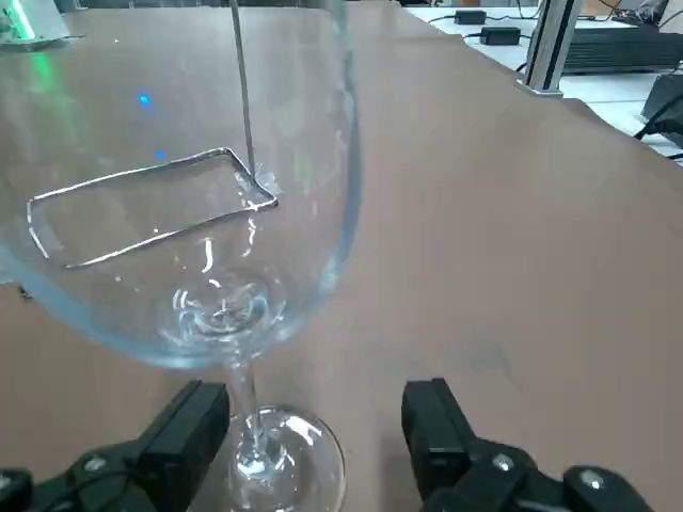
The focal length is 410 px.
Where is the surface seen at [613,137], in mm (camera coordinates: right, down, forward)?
(325, -150, 495)

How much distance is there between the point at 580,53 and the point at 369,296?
738mm

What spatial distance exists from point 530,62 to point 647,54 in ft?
1.023

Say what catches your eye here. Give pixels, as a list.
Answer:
- goblet (213, 212)

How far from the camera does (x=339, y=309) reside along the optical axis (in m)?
0.264

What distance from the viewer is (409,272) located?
0.293 meters

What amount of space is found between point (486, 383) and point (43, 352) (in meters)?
0.249

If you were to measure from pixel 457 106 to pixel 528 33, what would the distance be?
72.4 cm

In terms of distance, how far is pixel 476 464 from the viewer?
93mm

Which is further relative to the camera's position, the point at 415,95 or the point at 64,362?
the point at 415,95

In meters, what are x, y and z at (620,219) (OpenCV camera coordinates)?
(0.236, -0.035, 0.350)

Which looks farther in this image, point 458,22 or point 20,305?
point 458,22

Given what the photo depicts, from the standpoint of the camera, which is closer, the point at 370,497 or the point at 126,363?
the point at 370,497

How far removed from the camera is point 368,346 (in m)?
0.239

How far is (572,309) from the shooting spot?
263 mm

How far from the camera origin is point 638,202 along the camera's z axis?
0.373m

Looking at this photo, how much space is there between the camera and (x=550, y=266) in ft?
0.981

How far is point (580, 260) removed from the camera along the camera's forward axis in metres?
0.304
